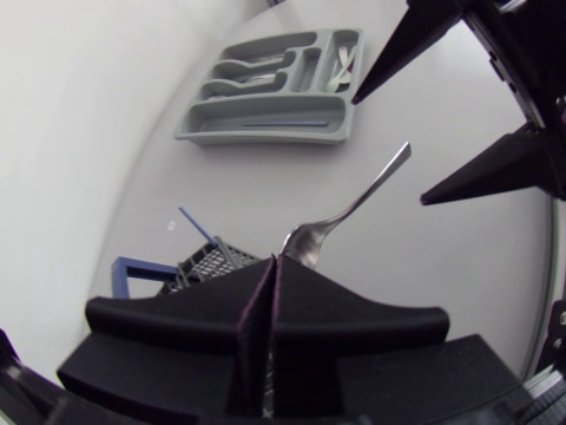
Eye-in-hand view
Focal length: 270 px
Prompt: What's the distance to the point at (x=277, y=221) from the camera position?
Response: It's about 397 mm away.

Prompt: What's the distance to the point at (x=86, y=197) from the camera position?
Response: It's about 563 mm away.

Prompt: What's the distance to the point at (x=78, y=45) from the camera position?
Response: It's about 422 mm away.

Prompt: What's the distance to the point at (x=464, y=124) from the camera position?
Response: It's about 311 mm away.

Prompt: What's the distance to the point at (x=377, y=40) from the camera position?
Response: It's about 438 mm away.

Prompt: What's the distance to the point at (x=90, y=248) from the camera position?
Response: It's about 589 mm away.

